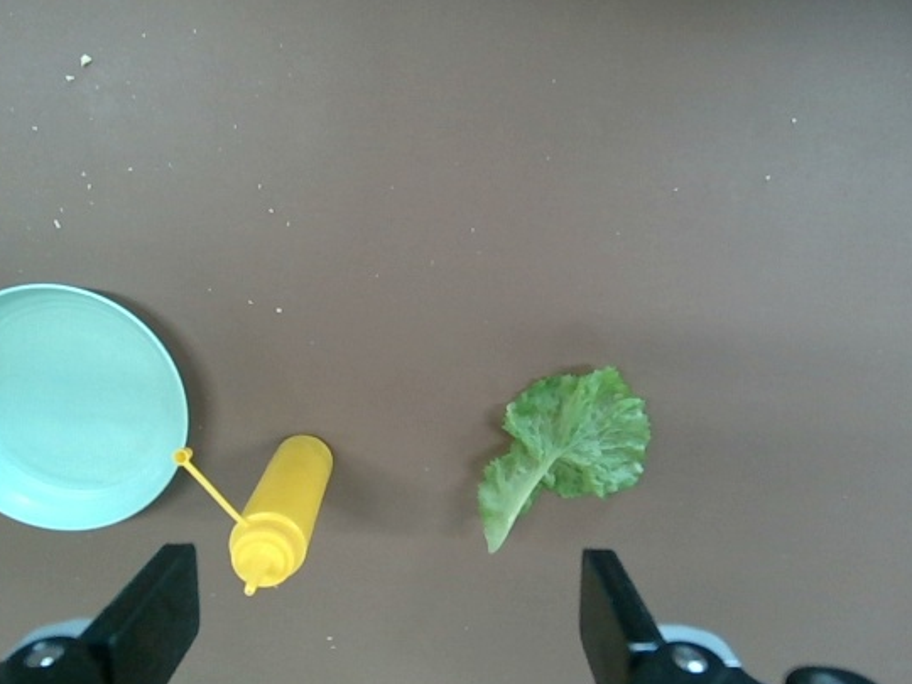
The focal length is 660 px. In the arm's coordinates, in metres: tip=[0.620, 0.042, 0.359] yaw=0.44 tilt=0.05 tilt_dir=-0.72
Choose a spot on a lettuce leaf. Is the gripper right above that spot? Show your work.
Lettuce leaf: pixel (578, 428)
Going straight down, the gripper lands at: (410, 326)
Gap right in the image ≈ 0.132 m
Gap up in the image ≈ -0.081 m
Image right, in the arm's axes = (cos(yaw), sin(yaw)) = (cos(0.44), sin(0.44)) = (0.905, 0.426)
Image up, in the arm's axes = (-sin(yaw), cos(yaw)) = (-0.426, 0.905)
Move = gap right × image right + gap up × image up = 0.132 × (0.905, 0.426) + (-0.081) × (-0.426, 0.905) = (0.154, -0.017) m
New position = tip + move = (0.620, 0.042) + (0.154, -0.017) = (0.774, 0.025) m
Length of the move = √(0.154² + (-0.017)²) = 0.155 m
Lined up (within 0.02 m)? 0.155 ≥ 0.02, so no
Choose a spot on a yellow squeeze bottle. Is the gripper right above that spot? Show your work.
Yellow squeeze bottle: pixel (274, 526)
Going straight down, the gripper lands at: (410, 326)
Gap right in the image ≈ -0.082 m
Gap up in the image ≈ -0.097 m
Image right, in the arm's axes = (cos(yaw), sin(yaw)) = (cos(0.44), sin(0.44)) = (0.905, 0.426)
Image up, in the arm's axes = (-sin(yaw), cos(yaw)) = (-0.426, 0.905)
Move = gap right × image right + gap up × image up = -0.082 × (0.905, 0.426) + (-0.097) × (-0.426, 0.905) = (-0.033, -0.123) m
New position = tip + move = (0.620, 0.042) + (-0.033, -0.123) = (0.587, -0.081) m
Length of the move = √((-0.033)² + (-0.123)²) = 0.127 m
Lined up (within 0.02 m)? 0.127 ≥ 0.02, so no
